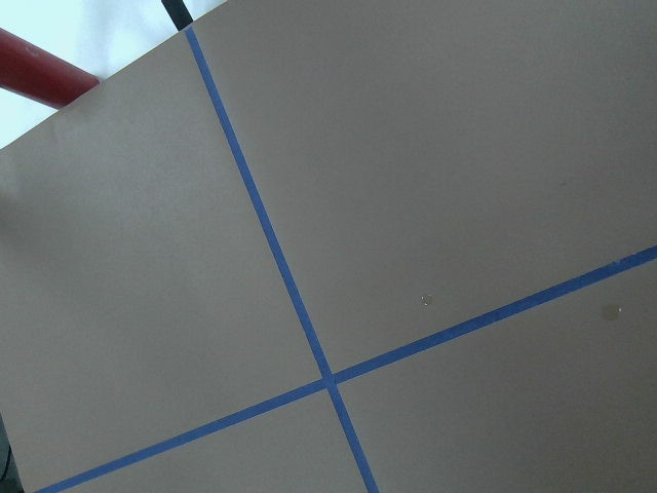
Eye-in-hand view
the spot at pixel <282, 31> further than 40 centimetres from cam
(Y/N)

Y

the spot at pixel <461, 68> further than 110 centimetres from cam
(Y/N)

N

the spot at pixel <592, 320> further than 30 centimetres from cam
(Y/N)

Y

